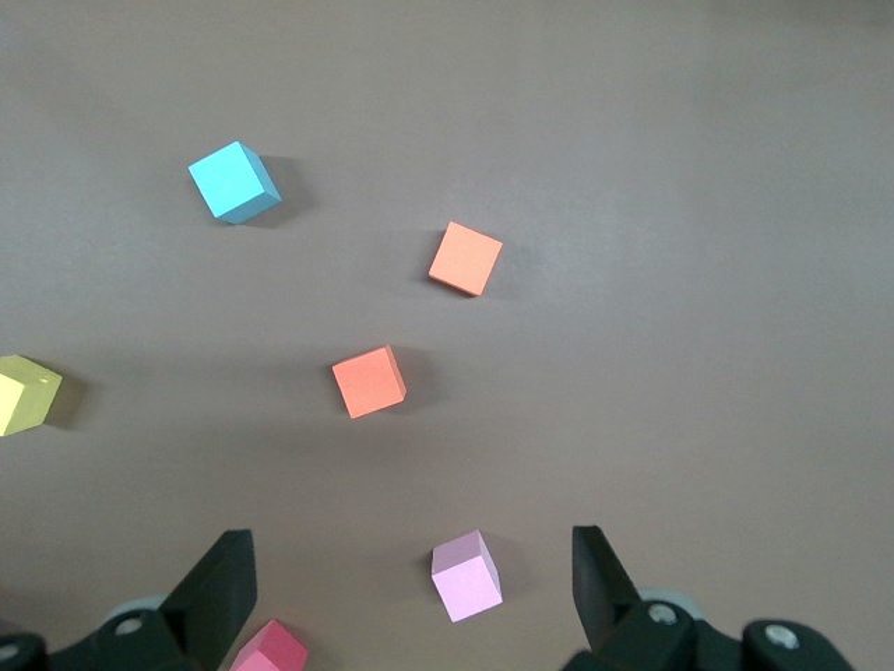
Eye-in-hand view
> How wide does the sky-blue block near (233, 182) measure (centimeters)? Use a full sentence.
The width of the sky-blue block near (233, 182) is 7.1 centimeters.
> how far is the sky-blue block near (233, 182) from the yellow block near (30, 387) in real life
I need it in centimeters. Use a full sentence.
The yellow block near (30, 387) and the sky-blue block near (233, 182) sit about 31.6 centimeters from each other.
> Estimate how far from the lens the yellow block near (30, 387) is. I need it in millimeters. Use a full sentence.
The distance from the camera to the yellow block near (30, 387) is 578 millimeters.
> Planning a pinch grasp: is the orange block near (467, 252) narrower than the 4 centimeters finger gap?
no
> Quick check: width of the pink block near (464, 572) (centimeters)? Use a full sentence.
A grasp on the pink block near (464, 572) requires a jaw opening of about 6.5 centimeters.
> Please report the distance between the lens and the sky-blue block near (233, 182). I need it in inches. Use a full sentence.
The z-distance from the camera to the sky-blue block near (233, 182) is 21.7 inches.
